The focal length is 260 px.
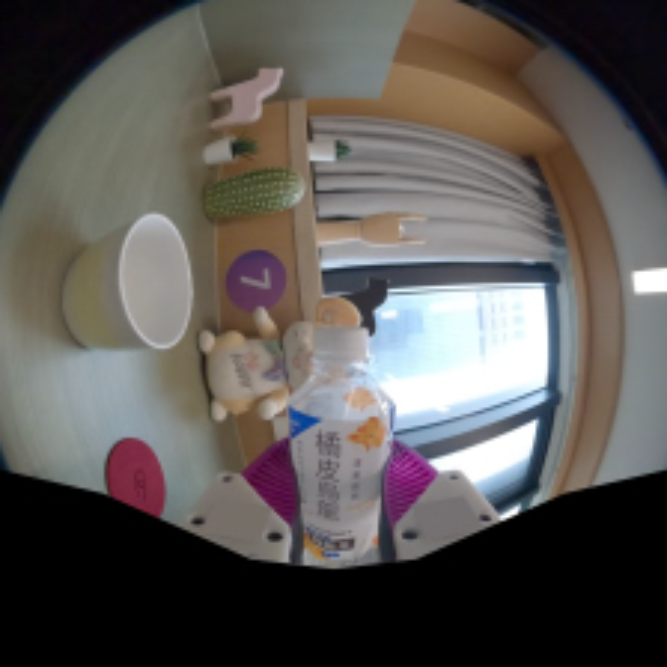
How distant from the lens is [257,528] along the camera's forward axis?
6.6cm

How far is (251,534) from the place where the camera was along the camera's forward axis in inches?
2.45
